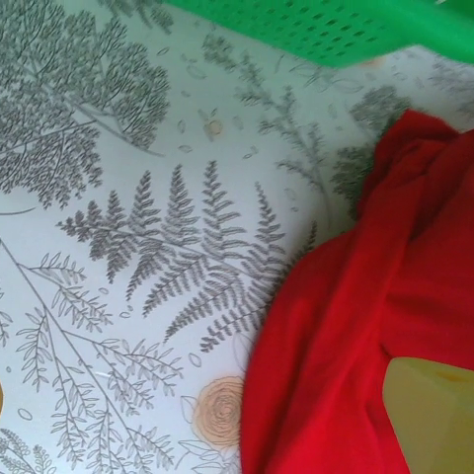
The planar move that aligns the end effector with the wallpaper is 4.5 centimetres left and 1.2 centimetres up.
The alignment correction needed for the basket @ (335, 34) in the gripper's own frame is 7.2 centimetres right and 8.0 centimetres up.
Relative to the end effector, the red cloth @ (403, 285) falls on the right.
